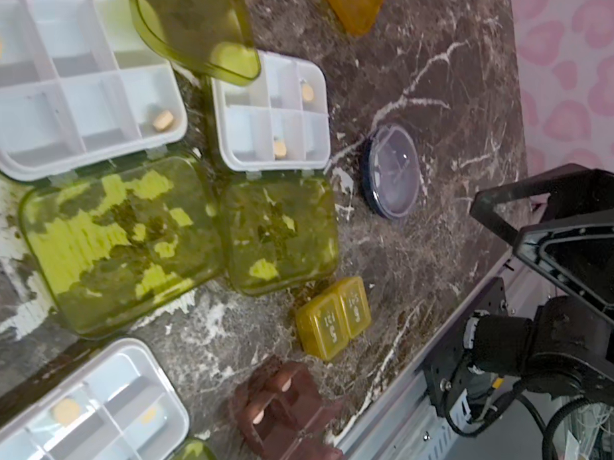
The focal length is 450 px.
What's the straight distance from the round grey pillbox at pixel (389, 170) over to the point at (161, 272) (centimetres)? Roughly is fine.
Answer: 21
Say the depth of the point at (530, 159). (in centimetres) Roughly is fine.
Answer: 74
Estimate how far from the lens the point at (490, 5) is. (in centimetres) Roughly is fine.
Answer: 57
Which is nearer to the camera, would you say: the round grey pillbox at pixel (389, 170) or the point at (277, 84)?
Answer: point at (277, 84)
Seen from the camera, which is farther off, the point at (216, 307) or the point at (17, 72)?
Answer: point at (216, 307)
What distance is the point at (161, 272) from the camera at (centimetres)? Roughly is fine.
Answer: 25
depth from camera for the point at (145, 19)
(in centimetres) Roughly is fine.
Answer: 22
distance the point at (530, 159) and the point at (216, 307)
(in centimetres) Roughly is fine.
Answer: 64
